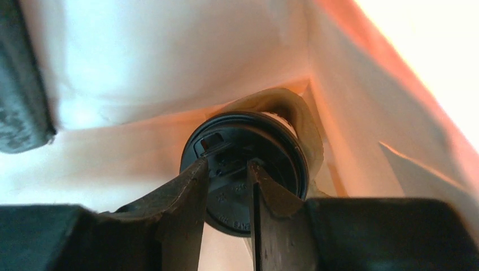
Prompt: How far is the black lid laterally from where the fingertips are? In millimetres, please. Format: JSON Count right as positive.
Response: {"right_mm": 7}

